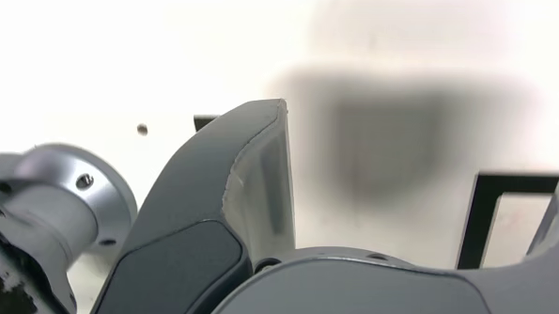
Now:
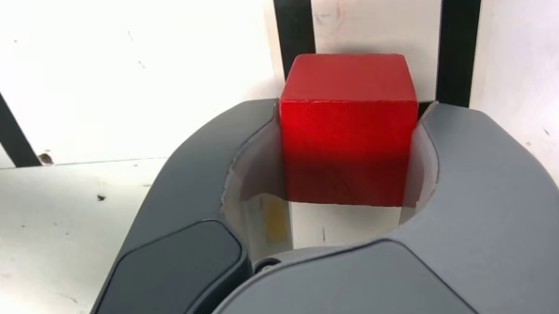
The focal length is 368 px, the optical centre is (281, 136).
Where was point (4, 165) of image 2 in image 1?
hidden
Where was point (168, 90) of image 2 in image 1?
[367, 246]
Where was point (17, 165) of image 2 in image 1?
hidden
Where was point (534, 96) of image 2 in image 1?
out of view
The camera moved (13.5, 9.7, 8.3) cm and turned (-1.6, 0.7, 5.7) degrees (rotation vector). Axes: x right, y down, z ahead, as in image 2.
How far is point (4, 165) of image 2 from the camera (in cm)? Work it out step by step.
In image 1: hidden, so can't triangulate
Estimated depth ≈ 24.5 cm
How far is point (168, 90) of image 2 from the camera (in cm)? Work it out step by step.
In image 1: (367, 246)
Lens distortion: small
Corrected for the turn = (367, 246) rotated by (1.6, -0.7, -5.7) degrees = (372, 226)
Parallax in x = 372 - 168 = 204 px
Pixels from centre = 372 - 281 = 91 px
Depth = (focal length * move right - pixels from centre * move ahead) / parallax = (368 * 13.5 - 91 * 8.3) / 204 = (4968 - 755.3) / 204 = 4212.7 / 204 = 20.7 cm
